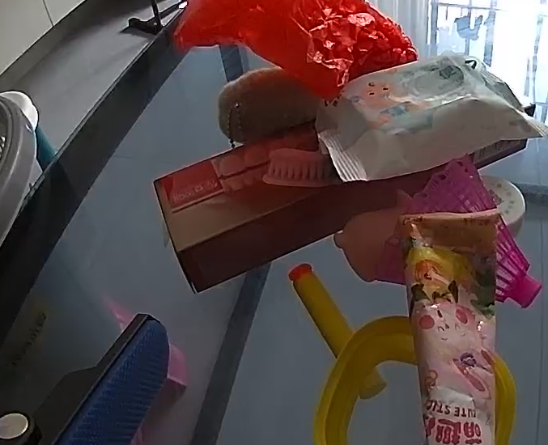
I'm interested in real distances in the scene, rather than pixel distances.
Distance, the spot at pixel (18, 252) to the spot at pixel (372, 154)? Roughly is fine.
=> ~23 cm
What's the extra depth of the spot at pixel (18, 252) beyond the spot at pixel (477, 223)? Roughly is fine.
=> ~12 cm
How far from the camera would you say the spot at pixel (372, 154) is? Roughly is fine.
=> ~20 cm
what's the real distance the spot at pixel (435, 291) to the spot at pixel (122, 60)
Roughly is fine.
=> ~137 cm
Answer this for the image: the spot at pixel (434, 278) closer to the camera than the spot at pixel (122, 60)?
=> yes
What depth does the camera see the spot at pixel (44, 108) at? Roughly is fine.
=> ~126 cm
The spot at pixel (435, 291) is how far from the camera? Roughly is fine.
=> ~17 cm
